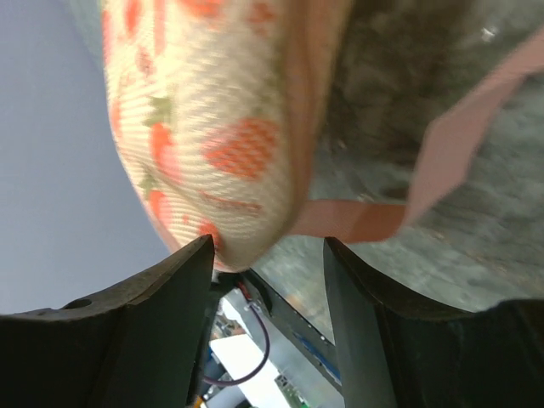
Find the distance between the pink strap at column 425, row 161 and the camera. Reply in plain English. The pink strap at column 425, row 161 sits about 5 inches away.
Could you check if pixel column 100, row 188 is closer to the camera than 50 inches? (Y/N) Y
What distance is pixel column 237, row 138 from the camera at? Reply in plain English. 4 inches.
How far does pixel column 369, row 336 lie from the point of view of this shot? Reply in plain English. Roughly 3 inches from the viewpoint.
